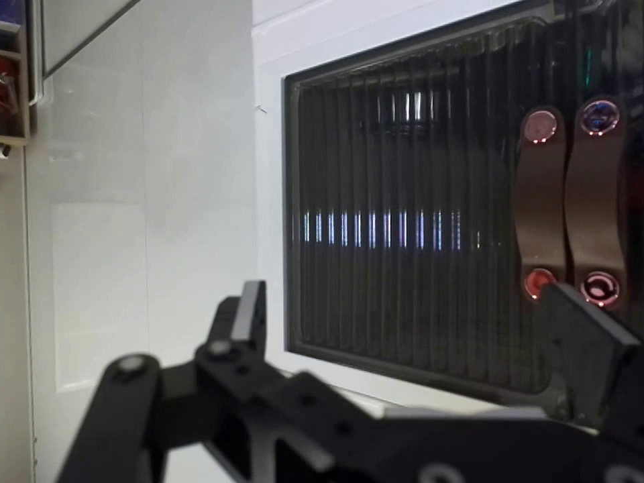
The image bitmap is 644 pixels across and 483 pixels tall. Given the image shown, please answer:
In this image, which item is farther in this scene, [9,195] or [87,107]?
[9,195]

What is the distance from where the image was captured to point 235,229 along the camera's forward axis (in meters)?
0.999

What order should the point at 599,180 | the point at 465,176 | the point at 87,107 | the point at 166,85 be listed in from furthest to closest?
the point at 87,107 → the point at 166,85 → the point at 465,176 → the point at 599,180

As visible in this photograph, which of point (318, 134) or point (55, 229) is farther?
point (55, 229)

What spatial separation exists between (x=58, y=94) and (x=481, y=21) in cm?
181.6

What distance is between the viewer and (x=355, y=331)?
330 millimetres

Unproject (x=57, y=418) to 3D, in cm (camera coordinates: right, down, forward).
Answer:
(-110.3, 74.1, 201.6)

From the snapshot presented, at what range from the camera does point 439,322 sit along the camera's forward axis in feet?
0.952

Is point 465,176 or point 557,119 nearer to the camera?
point 557,119

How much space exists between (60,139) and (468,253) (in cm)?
184.4

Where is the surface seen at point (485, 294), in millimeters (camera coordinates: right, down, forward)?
(89, 29, 272)

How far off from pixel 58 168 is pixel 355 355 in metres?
1.815

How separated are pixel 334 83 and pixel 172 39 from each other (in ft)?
3.105

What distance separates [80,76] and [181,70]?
643 mm

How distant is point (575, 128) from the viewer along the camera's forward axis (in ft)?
0.762

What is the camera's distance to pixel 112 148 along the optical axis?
4.687 feet

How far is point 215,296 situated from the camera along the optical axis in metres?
1.060

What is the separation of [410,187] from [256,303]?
0.608ft

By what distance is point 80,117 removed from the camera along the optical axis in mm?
1584

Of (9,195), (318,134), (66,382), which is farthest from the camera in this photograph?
(9,195)

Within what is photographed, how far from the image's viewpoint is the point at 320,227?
0.349 meters

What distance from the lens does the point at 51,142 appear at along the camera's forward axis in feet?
5.992

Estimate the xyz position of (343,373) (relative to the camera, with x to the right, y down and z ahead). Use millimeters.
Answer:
(15, 90, 335)
